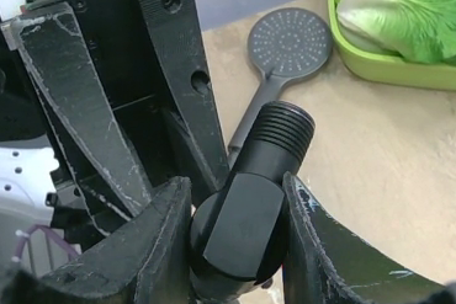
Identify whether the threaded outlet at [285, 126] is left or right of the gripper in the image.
right
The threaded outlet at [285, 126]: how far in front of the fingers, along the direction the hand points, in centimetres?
around 1.7 centimetres
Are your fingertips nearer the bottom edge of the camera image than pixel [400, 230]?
no
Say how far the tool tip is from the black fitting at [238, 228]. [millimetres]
around 31 millimetres
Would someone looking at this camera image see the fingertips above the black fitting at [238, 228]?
yes
